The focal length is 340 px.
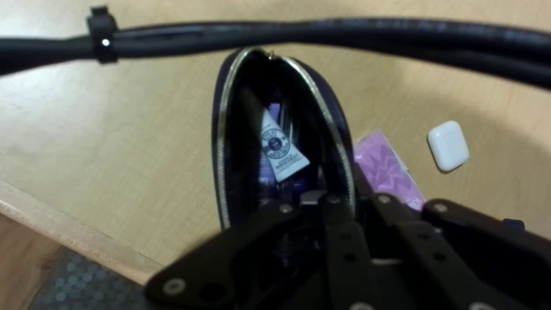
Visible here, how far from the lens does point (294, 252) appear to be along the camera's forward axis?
123 mm

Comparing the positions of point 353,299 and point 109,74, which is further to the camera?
point 109,74

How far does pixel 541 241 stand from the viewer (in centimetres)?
10.1

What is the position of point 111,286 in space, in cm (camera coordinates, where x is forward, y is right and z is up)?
(55.3, -26.3, -21.2)

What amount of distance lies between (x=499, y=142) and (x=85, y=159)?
0.477 m

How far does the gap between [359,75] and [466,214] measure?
28.9 cm

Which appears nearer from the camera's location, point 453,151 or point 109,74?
point 109,74

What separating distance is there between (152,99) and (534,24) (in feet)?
1.723

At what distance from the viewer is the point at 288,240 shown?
12.0 centimetres

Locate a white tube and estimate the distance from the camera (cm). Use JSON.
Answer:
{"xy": [280, 146], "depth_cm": 16.3}

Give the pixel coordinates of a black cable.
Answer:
[259,35]

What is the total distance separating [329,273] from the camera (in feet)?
0.269

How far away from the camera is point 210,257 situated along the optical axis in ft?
0.315

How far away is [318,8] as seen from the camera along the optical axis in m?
0.372

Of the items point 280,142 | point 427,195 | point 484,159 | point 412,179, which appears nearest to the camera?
point 280,142

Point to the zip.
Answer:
(221, 140)

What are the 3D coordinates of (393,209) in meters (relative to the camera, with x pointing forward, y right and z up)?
(0.121, 0.042, -0.019)

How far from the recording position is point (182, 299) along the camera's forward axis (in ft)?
0.269

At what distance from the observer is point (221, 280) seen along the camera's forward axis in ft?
0.291

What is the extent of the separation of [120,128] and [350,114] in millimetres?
230
